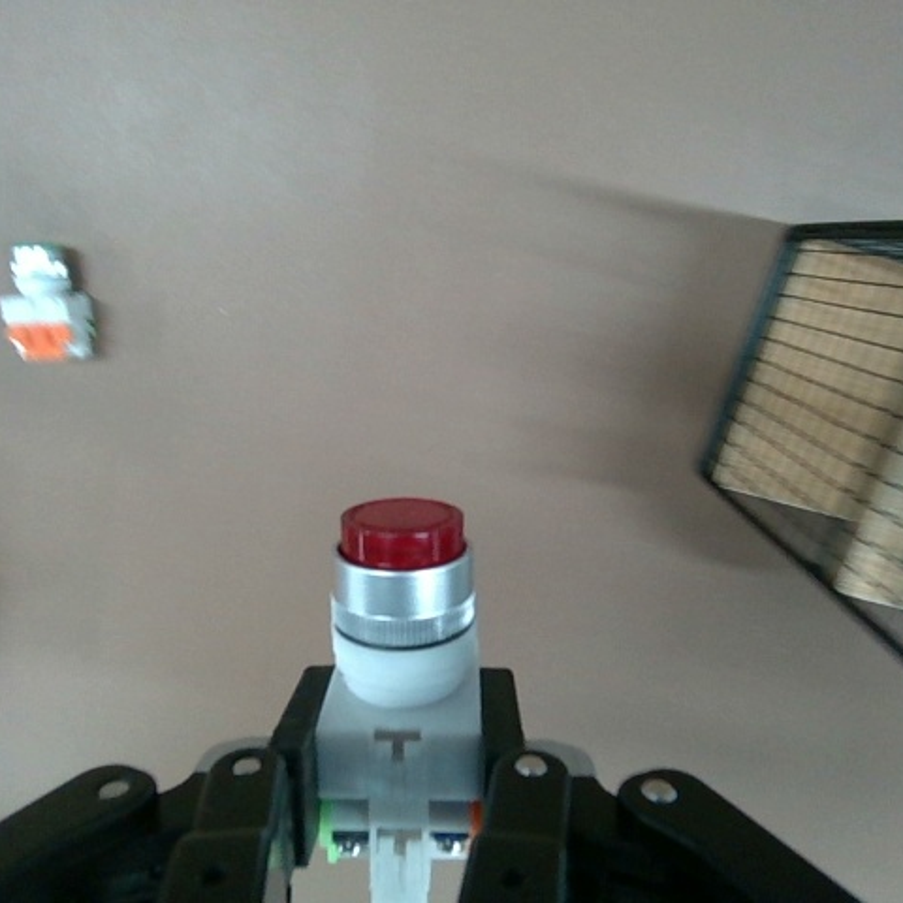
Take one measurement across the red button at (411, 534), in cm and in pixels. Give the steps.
Actual size ≈ 2.3 cm
Edges: (341, 534), (463, 534)
Size in the image = 463 - 341 = 122 px
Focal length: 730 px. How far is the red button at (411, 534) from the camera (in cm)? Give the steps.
Distance = focal length * actual size / size in the image = 730 * 2.3 / 122 = 13.8 cm
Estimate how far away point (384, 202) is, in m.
0.416
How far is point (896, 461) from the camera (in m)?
0.298
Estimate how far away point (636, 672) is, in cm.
50.6
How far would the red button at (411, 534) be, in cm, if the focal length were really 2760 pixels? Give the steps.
Distance = focal length * actual size / size in the image = 2760 * 2.3 / 122 = 52.0 cm
